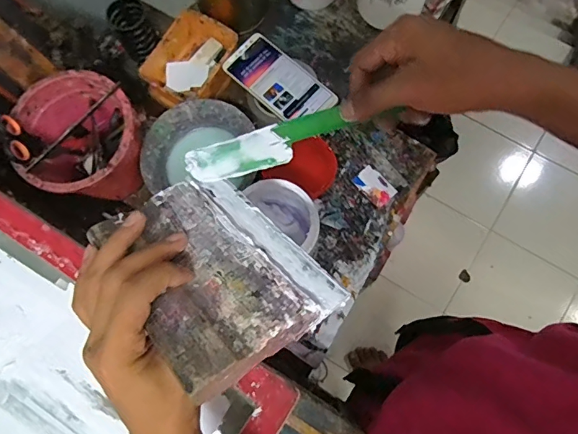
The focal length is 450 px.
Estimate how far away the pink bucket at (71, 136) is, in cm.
58.8
